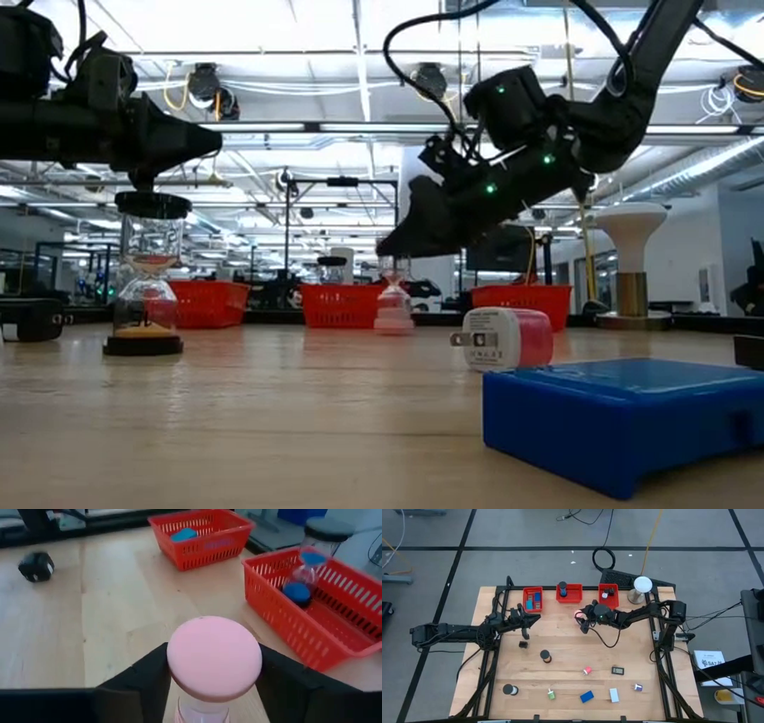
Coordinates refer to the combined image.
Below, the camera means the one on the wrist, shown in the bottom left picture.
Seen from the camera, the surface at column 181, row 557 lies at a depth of 29 cm.
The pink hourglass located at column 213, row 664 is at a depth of 8 cm.
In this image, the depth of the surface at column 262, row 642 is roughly 22 cm.
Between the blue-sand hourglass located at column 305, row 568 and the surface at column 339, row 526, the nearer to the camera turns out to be the surface at column 339, row 526.
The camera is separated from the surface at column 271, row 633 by 23 cm.
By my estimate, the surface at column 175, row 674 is 8 cm from the camera.
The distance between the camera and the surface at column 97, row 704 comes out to 4 cm.
